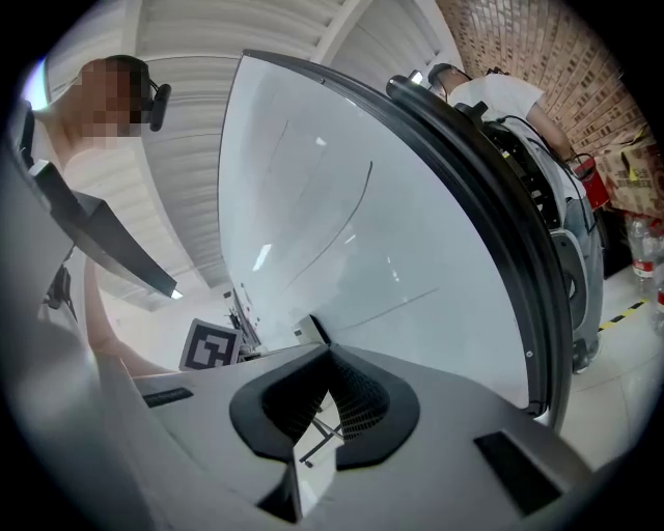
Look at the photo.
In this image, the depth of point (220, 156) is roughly 54 cm.
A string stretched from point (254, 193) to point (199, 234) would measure 309 cm.
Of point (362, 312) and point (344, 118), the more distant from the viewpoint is point (362, 312).
